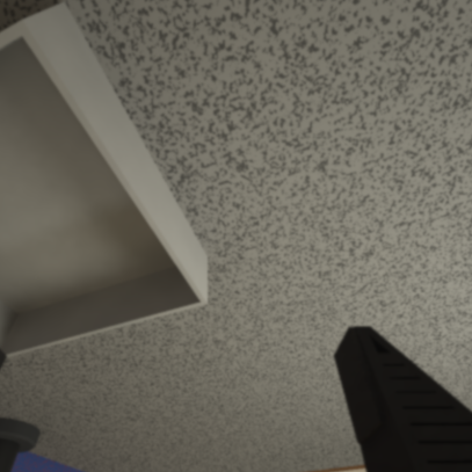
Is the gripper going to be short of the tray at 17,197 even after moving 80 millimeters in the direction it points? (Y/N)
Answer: Y
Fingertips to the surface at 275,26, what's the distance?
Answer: 141 millimeters
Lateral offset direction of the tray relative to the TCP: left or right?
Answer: left
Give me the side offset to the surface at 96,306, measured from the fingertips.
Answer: left: 74 millimeters
